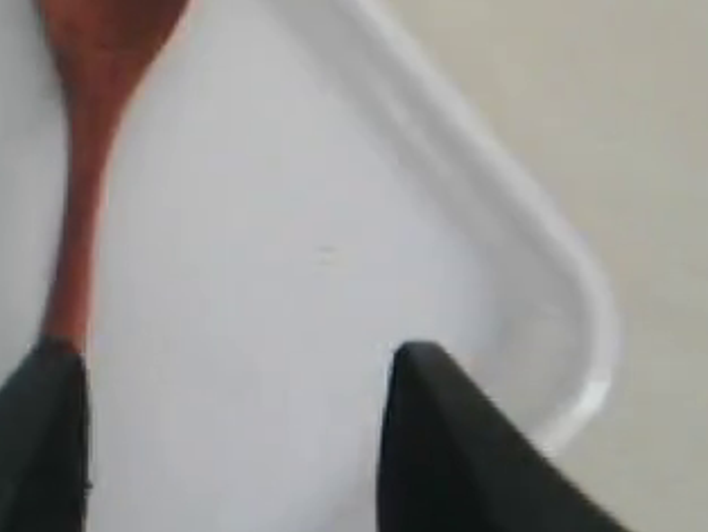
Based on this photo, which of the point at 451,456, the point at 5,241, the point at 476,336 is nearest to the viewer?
the point at 451,456

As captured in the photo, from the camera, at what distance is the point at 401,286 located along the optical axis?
27.0cm

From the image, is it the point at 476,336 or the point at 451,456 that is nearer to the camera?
the point at 451,456

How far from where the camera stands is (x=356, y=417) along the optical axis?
265mm

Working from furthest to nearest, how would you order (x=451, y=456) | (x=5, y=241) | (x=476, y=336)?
(x=476, y=336), (x=5, y=241), (x=451, y=456)

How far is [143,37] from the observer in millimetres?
253

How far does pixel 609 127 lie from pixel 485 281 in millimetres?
52

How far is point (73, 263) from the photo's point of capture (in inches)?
9.75

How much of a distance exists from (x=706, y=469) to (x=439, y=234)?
85 mm

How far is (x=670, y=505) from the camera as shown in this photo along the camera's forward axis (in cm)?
28.5

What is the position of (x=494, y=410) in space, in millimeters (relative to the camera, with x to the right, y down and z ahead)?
(13, 13, 108)

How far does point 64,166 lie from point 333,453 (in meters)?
0.090

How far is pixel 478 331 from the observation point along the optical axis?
0.274 m

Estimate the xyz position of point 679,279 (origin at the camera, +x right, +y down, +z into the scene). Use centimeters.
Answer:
(8.0, 0.3, 29.0)

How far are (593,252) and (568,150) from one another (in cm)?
2.6

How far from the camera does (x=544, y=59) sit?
28.5cm

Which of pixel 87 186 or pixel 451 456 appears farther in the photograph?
pixel 87 186

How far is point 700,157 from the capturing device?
294 mm

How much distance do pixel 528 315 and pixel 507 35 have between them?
0.230ft

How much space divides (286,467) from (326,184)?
0.215 ft

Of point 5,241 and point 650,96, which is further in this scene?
point 650,96

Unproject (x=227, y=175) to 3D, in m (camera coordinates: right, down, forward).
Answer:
(-0.030, -0.021, 0.262)

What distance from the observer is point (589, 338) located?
0.276 metres
